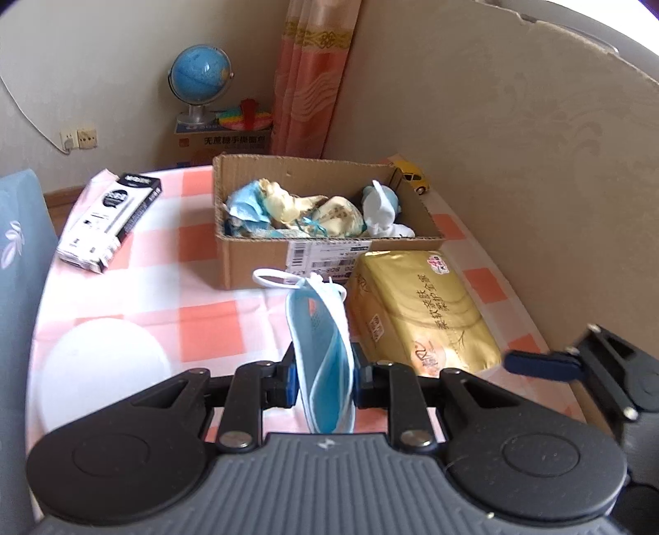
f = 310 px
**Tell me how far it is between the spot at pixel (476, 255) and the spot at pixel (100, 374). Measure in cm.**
45

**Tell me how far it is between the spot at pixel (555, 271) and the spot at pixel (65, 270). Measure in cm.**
59

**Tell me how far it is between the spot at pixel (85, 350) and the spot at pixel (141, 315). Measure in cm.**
10

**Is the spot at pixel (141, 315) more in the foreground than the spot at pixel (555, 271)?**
Yes.

